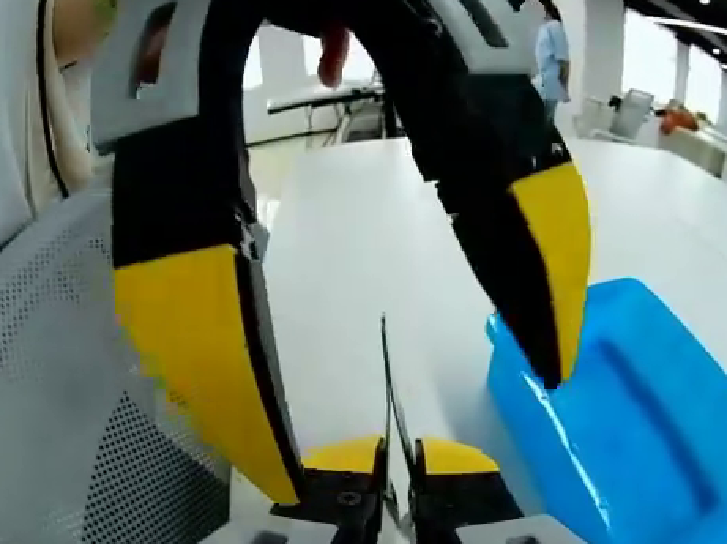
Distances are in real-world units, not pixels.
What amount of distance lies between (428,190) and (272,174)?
2731 millimetres

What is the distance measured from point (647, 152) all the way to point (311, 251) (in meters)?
0.969

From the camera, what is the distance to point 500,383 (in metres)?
0.162

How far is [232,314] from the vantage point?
48 millimetres

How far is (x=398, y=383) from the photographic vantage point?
19.2cm

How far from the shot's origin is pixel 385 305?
0.828 feet

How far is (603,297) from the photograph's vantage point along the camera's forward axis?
0.166 meters

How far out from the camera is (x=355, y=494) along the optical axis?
2.57 inches

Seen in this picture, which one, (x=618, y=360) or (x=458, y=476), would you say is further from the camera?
(x=618, y=360)

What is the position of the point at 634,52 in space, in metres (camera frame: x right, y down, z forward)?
(3.567, -3.055, 2.606)

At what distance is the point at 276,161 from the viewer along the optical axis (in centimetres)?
323.9

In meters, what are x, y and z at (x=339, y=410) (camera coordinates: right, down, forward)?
(-0.015, 0.080, 0.181)

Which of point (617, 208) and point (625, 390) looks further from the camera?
point (617, 208)

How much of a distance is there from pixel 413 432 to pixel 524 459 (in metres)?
0.062

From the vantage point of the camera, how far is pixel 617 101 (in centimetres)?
206.8

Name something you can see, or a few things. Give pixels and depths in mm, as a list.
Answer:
- blue container (645, 442): 120 mm

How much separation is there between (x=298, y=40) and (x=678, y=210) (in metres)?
4.155
